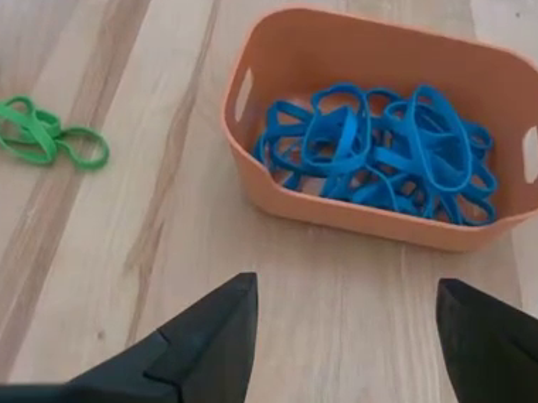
left/right distance from the fingertips to the orange basket at (315, 48)
=> Left 8 millimeters
Ignoring left-right and up-down, how far ahead of the fingers along the approach axis is the orange basket at (315, 48)?
=> 172 millimeters
